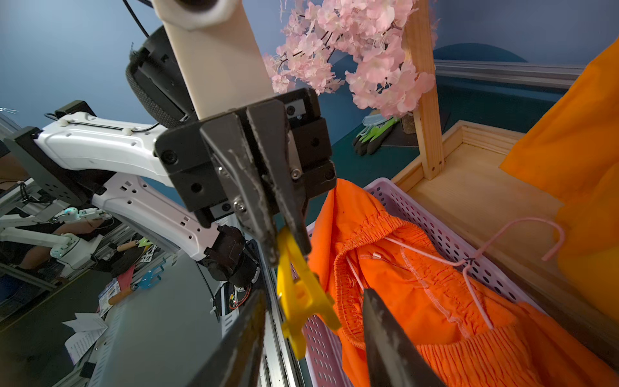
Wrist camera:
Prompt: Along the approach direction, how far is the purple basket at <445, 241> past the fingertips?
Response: 196 mm

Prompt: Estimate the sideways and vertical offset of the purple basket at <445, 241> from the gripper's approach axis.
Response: right by 205 mm, then down by 134 mm

